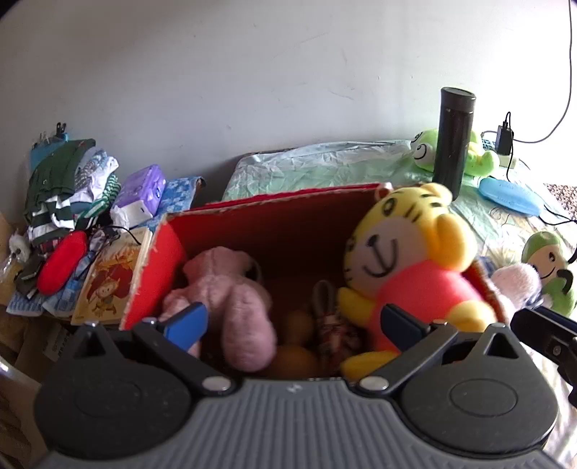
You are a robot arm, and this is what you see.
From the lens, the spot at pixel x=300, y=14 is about 17.1 in away.
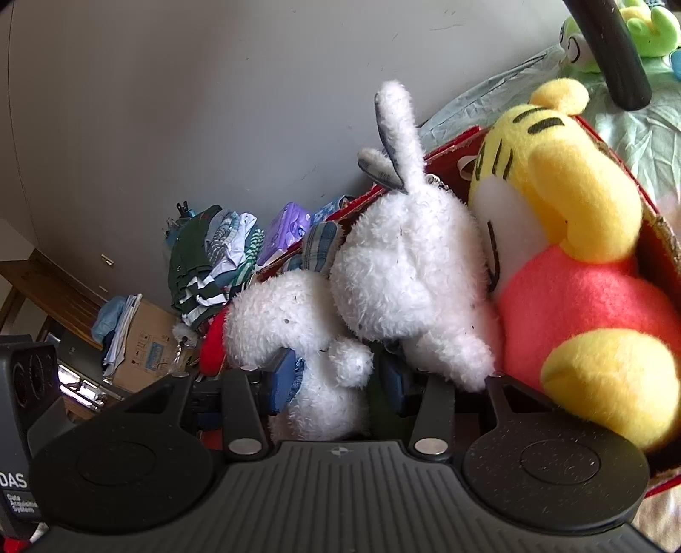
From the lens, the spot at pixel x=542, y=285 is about 3.8 in away.
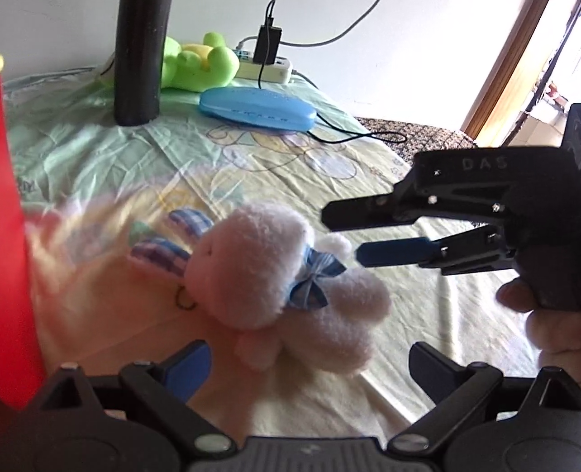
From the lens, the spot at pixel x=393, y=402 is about 7.5 in away.
